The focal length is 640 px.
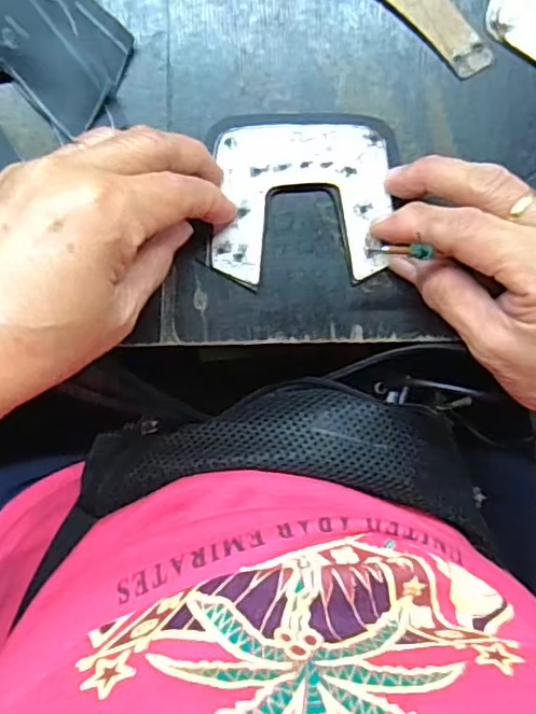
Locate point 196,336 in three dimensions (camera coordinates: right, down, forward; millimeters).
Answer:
(-34, -10, 302)

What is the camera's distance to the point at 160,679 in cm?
20.2

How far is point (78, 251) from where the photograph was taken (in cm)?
21.2

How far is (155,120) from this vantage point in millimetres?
291

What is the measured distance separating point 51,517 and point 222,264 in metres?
0.190

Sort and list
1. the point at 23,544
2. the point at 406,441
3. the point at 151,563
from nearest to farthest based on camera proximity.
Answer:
the point at 151,563 < the point at 406,441 < the point at 23,544

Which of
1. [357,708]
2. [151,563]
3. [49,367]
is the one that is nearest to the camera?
[357,708]

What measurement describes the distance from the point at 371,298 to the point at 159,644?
0.178 meters

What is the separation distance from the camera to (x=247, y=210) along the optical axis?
295mm

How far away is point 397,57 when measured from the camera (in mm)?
300

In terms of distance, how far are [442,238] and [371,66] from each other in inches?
3.78

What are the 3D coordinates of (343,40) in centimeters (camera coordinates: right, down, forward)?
(3.5, -14.8, 29.7)

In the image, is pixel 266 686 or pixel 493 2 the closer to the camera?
pixel 266 686

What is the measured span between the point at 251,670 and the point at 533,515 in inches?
14.35

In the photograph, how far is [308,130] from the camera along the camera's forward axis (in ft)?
0.966

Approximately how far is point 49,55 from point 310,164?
123mm

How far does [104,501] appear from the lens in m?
0.341

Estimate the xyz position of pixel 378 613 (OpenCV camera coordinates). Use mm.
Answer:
(42, 99, 249)

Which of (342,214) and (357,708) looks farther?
(342,214)

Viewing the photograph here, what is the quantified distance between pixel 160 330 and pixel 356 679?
0.168 meters

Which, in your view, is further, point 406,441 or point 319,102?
point 406,441

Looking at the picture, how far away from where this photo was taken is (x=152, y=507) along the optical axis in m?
0.313

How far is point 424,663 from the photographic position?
0.720 ft
